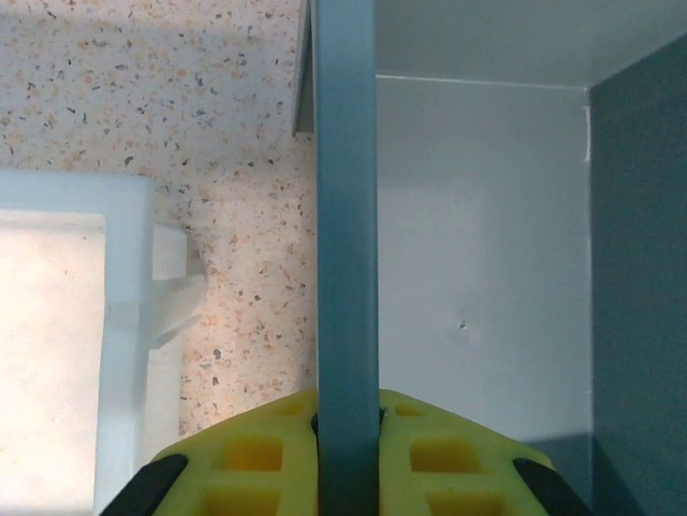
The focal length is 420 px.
Prompt: Find the distance between the dark grey bin seen at (x=483, y=269) and the translucent white bin seen at (x=64, y=323).
Response: 7.1 in

Prompt: What's the depth to the dark grey bin seen at (x=483, y=269)?
Response: 7.3 in

Prompt: Need depth of pixel (x=254, y=327) from the camera.
Response: 7.2 in

Prompt: Tell me if the translucent white bin seen at (x=64, y=323) is farther away than pixel (x=370, y=346). Reply YES or NO.
Response: YES

Prompt: Report the depth value at the speckled table seen at (x=247, y=161).
Response: 7.2 in

